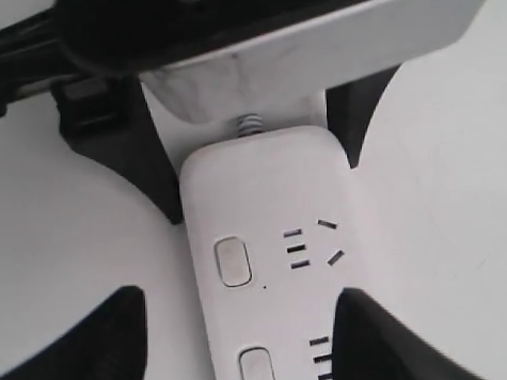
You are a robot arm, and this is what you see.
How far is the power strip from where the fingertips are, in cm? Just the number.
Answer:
8.5
